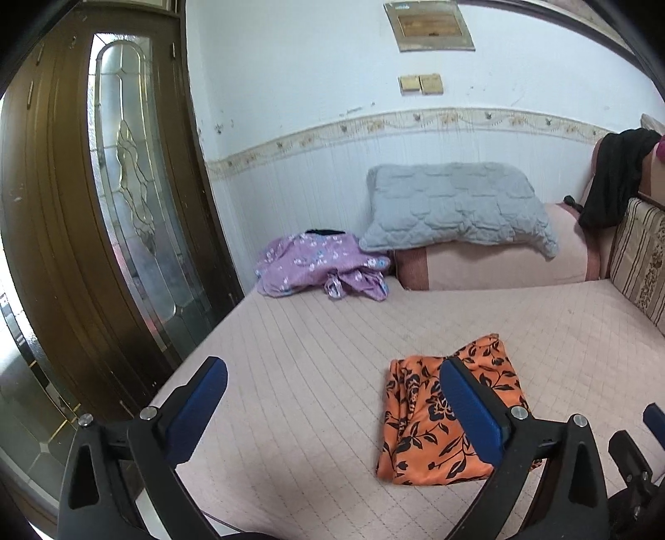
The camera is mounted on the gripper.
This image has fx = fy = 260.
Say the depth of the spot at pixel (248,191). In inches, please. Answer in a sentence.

Along the camera's viewing axis, the spot at pixel (248,191) is 46.9 inches out.

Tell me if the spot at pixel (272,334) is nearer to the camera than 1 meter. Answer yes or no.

yes

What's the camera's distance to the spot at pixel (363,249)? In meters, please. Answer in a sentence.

From the lens, the spot at pixel (363,249) is about 0.764 meters away.

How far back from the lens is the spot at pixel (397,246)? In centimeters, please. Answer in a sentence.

Relative to the camera, the spot at pixel (397,246) sits at a depth of 72.9 centimeters.

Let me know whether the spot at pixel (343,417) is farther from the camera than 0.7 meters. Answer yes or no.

no

